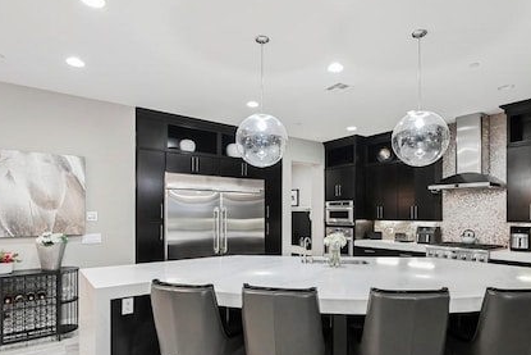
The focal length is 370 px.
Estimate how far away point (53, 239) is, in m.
4.047
